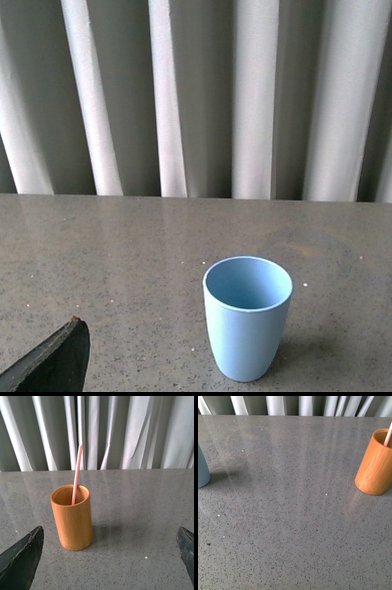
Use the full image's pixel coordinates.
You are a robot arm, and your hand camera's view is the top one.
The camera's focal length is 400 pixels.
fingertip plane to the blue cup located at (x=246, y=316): 17cm
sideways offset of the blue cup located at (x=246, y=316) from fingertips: 2cm to the right
